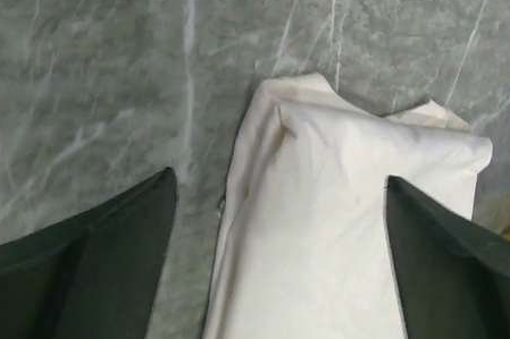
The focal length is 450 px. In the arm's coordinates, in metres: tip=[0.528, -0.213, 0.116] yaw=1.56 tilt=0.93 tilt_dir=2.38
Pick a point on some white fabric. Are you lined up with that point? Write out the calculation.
White fabric: pixel (304, 321)
Going straight down, the gripper lands at: (152, 127)
Offset right in the image ≈ 0.088 m
Offset up in the image ≈ -0.146 m
Image right, in the arm's axes = (cos(yaw), sin(yaw)) = (cos(1.56), sin(1.56)) = (0.011, 1.000)
Image up, in the arm's axes = (-sin(yaw), cos(yaw)) = (-1.000, 0.011)
Move = offset right × image right + offset up × image up = 0.088 × (0.011, 1.000) + (-0.146) × (-1.000, 0.011) = (0.147, 0.086) m
New position = tip + move = (0.528, -0.213) + (0.147, 0.086) = (0.675, -0.127) m
Length of the move = √(0.147² + 0.086²) = 0.170 m
Lined up (within 0.02 m)? 0.170 ≥ 0.02, so no
